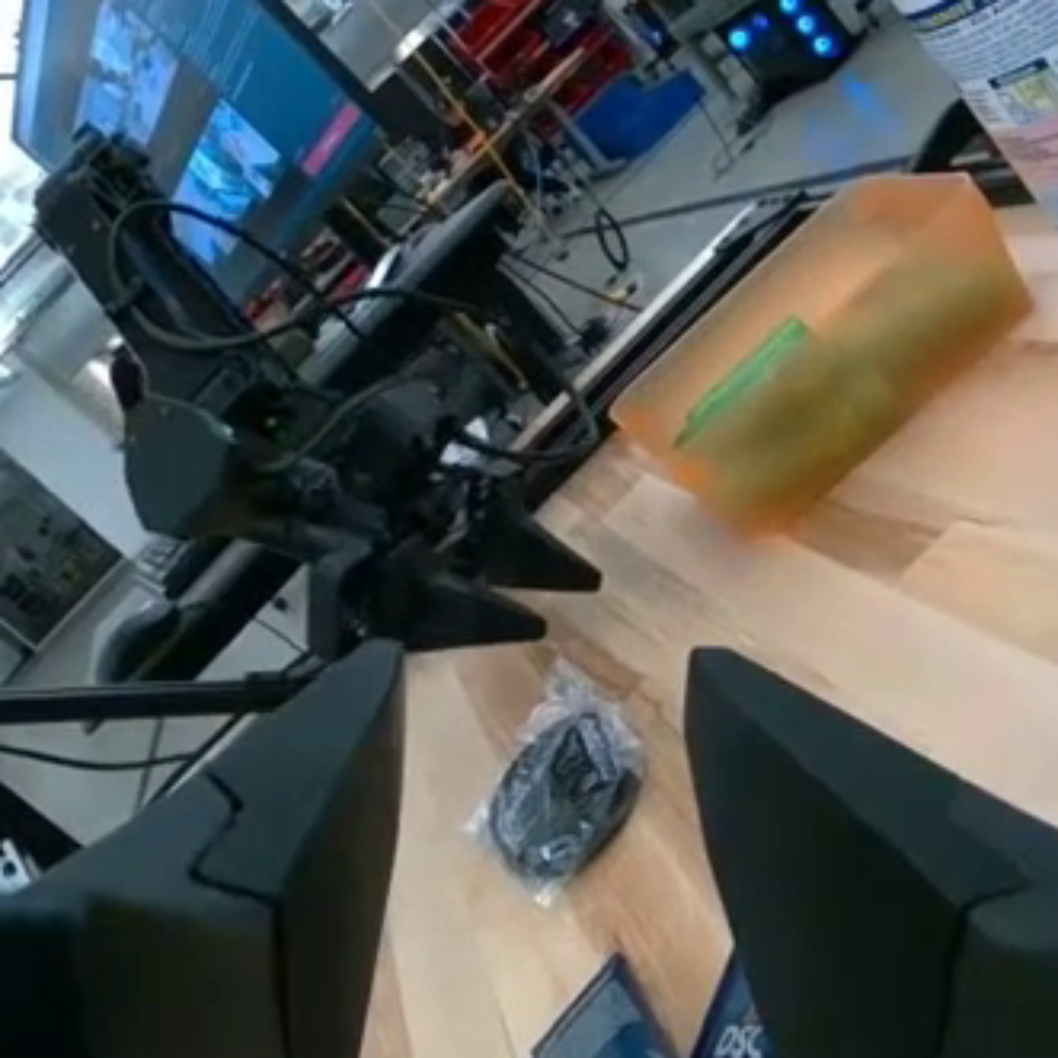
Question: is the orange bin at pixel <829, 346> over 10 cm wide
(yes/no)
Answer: Yes.

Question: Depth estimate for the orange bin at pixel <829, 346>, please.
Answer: That's 46.3 cm.

